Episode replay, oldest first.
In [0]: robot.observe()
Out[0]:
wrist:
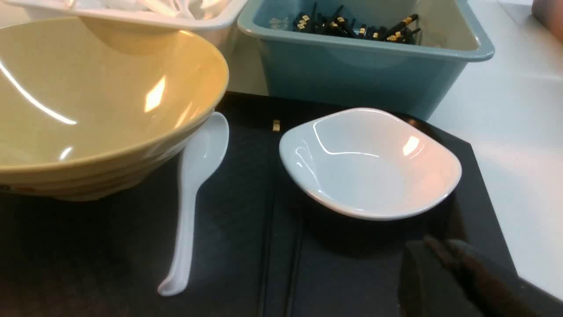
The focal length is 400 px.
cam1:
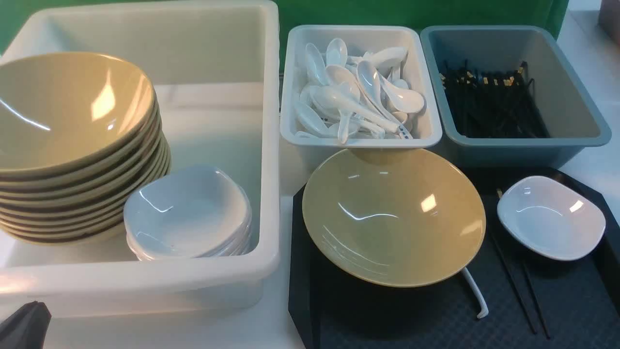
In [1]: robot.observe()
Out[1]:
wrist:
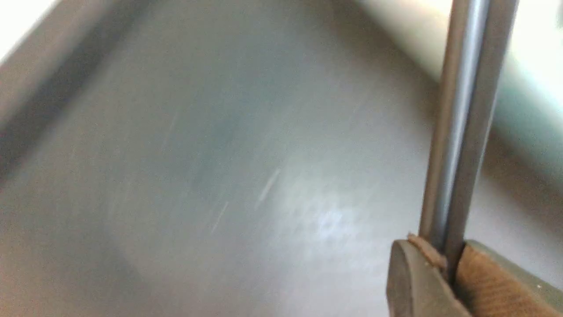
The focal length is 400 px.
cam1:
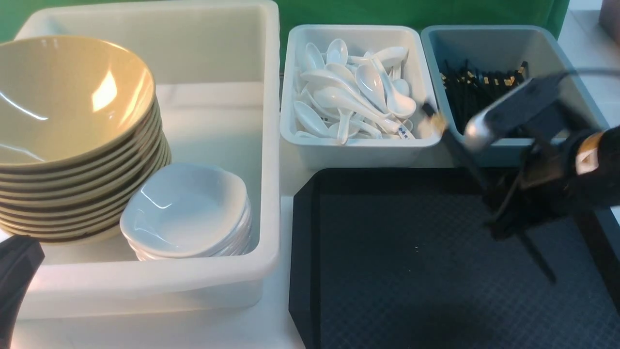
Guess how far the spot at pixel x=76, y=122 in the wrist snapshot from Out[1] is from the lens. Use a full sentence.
The camera sees the spot at pixel x=76, y=122 in the wrist snapshot from Out[1] at a depth of 10.0 in.
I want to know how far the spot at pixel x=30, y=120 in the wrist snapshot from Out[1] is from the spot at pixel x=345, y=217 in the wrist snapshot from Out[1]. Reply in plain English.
Straight-line distance, the spot at pixel x=30, y=120 in the wrist snapshot from Out[1] to the spot at pixel x=345, y=217 in the wrist snapshot from Out[1]: 8.1 in.
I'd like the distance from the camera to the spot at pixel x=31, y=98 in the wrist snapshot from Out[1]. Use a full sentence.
The estimated depth of the spot at pixel x=31, y=98 in the wrist snapshot from Out[1] from the camera is 9.4 in.
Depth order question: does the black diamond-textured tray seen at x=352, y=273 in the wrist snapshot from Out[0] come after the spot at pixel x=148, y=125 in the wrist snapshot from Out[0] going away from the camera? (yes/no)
No.
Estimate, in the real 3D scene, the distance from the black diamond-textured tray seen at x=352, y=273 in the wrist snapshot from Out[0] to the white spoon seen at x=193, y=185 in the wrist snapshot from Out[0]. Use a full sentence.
In the real scene, the black diamond-textured tray seen at x=352, y=273 in the wrist snapshot from Out[0] and the white spoon seen at x=193, y=185 in the wrist snapshot from Out[0] are separated by 5.5 in, point to point.
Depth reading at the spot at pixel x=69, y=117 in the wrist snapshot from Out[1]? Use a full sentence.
Relative to the camera, the spot at pixel x=69, y=117 in the wrist snapshot from Out[1] sits at a depth of 10.0 in.
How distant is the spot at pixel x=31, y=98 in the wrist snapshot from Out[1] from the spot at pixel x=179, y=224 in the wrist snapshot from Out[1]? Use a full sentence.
Between the spot at pixel x=179, y=224 in the wrist snapshot from Out[1] and the spot at pixel x=31, y=98 in the wrist snapshot from Out[1], the distance is 4.5 in.
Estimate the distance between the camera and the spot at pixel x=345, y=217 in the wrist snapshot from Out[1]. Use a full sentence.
The depth of the spot at pixel x=345, y=217 in the wrist snapshot from Out[1] is 10.7 in.
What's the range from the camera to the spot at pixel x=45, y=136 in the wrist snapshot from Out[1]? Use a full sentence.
Looking through the camera, the spot at pixel x=45, y=136 in the wrist snapshot from Out[1] is about 9.8 in away.
